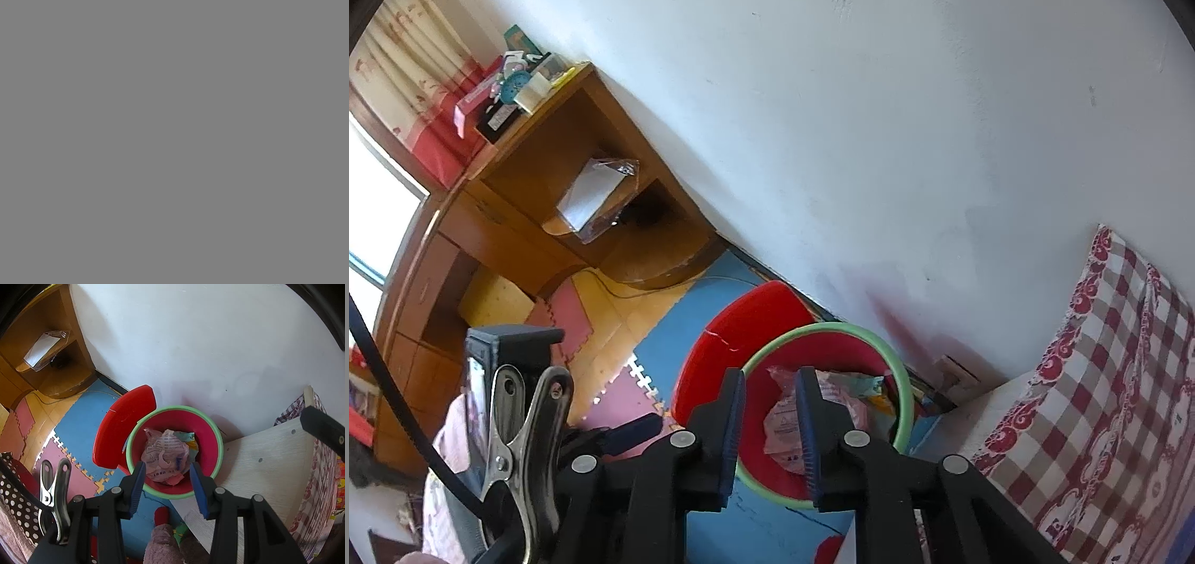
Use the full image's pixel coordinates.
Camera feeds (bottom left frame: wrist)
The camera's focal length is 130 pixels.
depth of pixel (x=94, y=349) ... 0.519 metres
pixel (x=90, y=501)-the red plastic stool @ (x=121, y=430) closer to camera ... pixel (x=90, y=501)
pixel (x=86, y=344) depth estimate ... 0.506 metres
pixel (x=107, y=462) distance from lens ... 0.365 metres
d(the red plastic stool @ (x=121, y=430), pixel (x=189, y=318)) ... 0.359 metres
